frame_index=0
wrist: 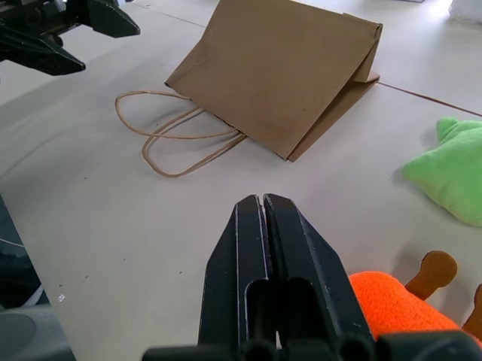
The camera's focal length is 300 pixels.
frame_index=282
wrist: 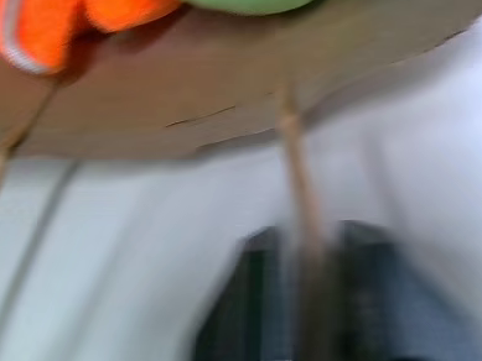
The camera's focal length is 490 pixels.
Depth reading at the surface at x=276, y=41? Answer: Around 0.124 metres.
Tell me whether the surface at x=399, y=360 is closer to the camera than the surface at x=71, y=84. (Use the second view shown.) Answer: Yep.
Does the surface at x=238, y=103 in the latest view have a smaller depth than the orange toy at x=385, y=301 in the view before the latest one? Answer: Yep.
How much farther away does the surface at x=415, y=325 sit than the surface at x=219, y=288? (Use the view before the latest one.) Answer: Around 0.080 metres.
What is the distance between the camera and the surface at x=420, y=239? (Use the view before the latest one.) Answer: Around 0.215 metres.
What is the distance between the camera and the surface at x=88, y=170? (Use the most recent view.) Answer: Around 0.138 metres.
